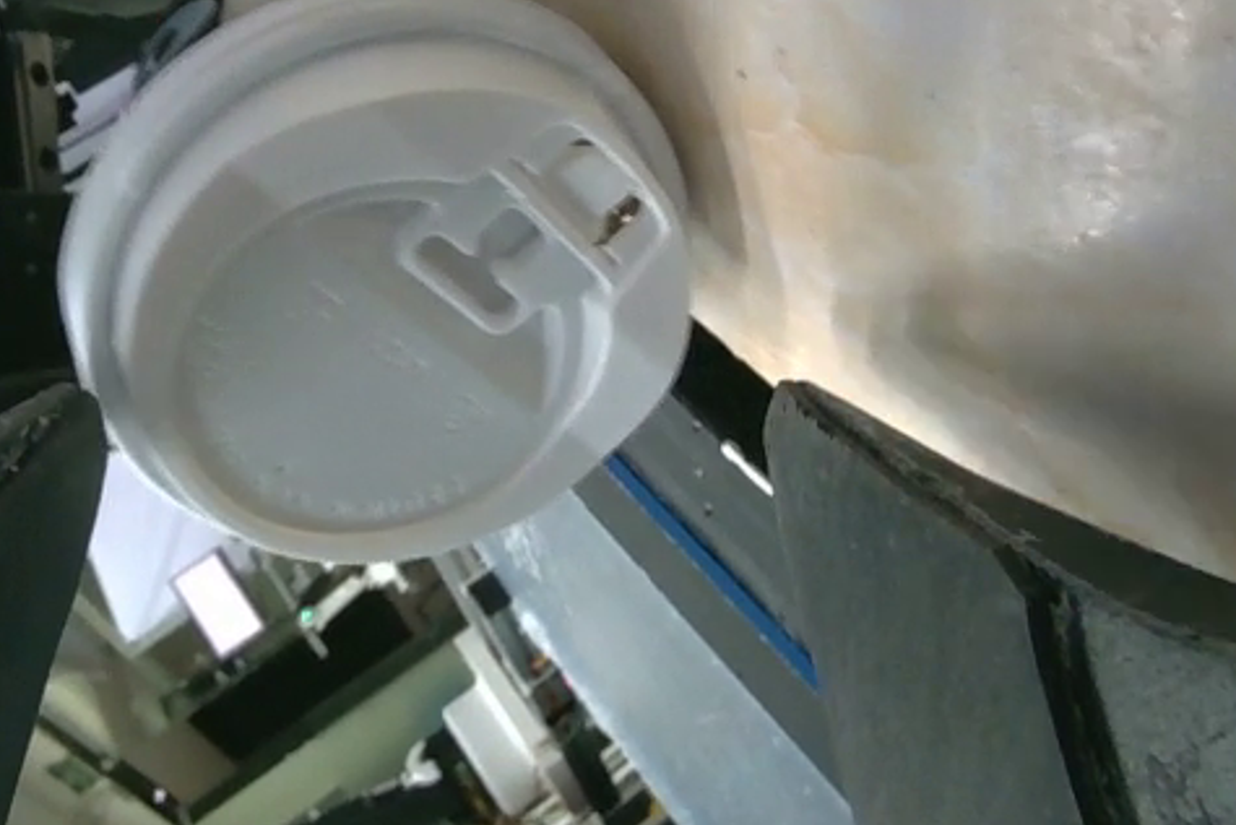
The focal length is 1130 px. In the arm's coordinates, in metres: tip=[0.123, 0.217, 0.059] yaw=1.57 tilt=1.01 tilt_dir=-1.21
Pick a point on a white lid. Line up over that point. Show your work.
White lid: pixel (376, 297)
Spot straight below the gripper: (589, 310)
Offset right in the image ≈ -0.016 m
Offset up in the image ≈ 0.005 m
Image right, in the arm's axes = (cos(yaw), sin(yaw)) = (cos(1.57), sin(1.57)) = (0.001, 1.000)
Image up, in the arm's axes = (-sin(yaw), cos(yaw)) = (-1.000, 0.001)
Move = offset right × image right + offset up × image up = -0.016 × (0.001, 1.000) + 0.005 × (-1.000, 0.001) = (-0.005, -0.016) m
Goal = tip + move = (0.123, 0.217) + (-0.005, -0.016) = (0.118, 0.201) m
Distance to move = √((-0.005)² + (-0.016)²) = 0.017 m
Lined up to begin with (within 0.02 m)? 0.017 < 0.02, so yes
